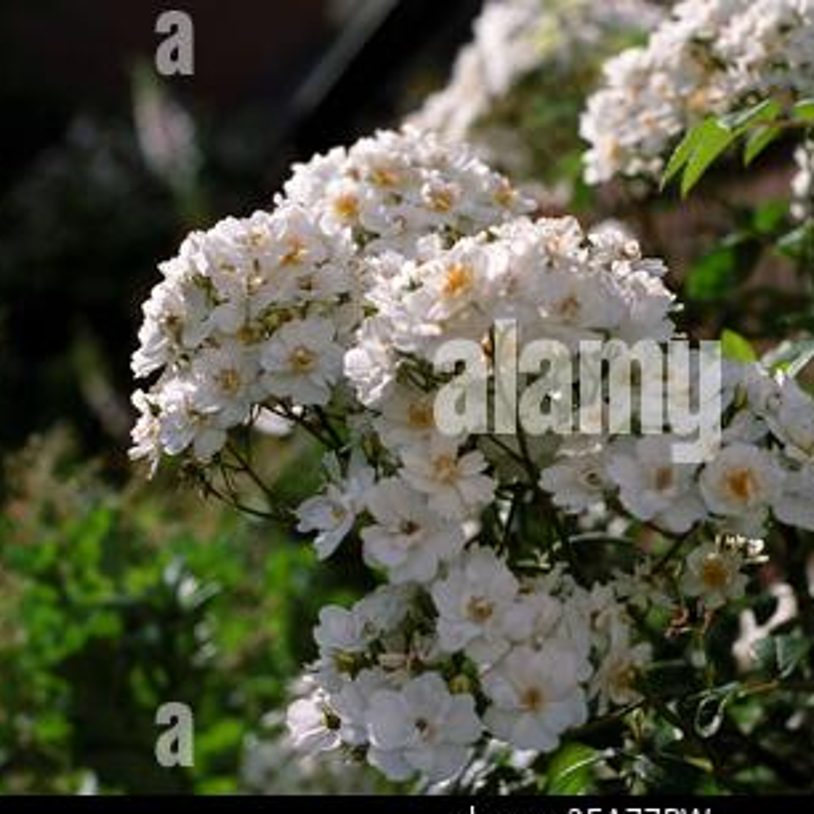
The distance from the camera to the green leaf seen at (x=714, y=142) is 36.7 inches.
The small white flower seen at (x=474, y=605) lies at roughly 31.6 inches from the camera.
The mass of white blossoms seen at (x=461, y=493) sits 31.9 inches from the camera.
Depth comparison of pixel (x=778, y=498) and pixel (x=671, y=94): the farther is pixel (x=671, y=94).
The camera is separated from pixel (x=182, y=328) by 34.2 inches.
